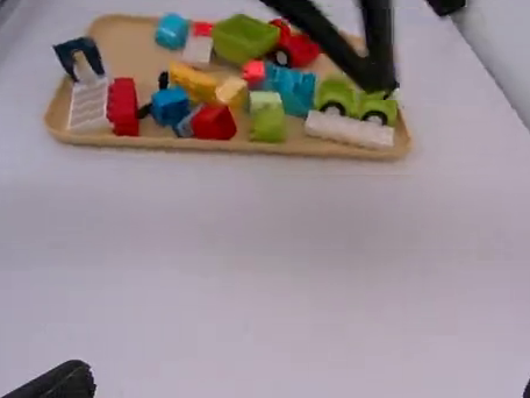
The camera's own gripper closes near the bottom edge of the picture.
How far ahead of the fingertips, in the direction they point, is the block at (341, 129)? (in cm) Round it. -> roughly 41 centimetres
Find the left/right offset of the block at (341, 129) relative to the tips of the gripper. (in cm) Round it. -> right by 3 centimetres
